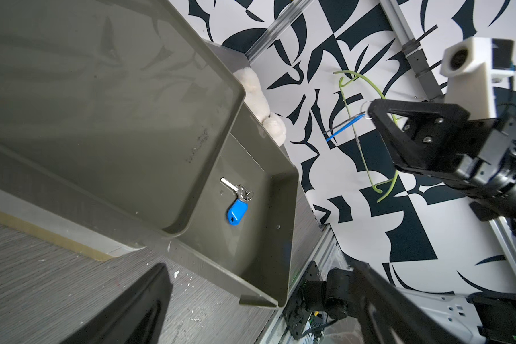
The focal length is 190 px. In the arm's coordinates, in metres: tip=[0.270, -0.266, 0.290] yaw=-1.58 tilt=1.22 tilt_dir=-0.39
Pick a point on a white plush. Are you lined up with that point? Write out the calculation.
White plush: pixel (273, 123)
Where the gripper would land if it went straight down: (190, 283)
Error right in the picture ≈ 0.213 m
Error up in the picture ≈ 0.360 m
Picture right, in the arm's axes = (cos(yaw), sin(yaw)) = (cos(-1.58), sin(-1.58)) = (-0.009, -1.000)
Picture up, in the arm's axes = (-sin(yaw), cos(yaw)) = (1.000, -0.009)
Move = error right * picture right + error up * picture up = 0.213 * (-0.009, -1.000) + 0.360 * (1.000, -0.009) = (0.358, -0.216) m
Goal = tip + move = (0.270, -0.266) + (0.358, -0.216) = (0.628, -0.482) m
Length of the move = sqrt(0.358^2 + (-0.216)^2) = 0.418 m
Lined up (within 0.02 m)? 0.418 >= 0.02, so no
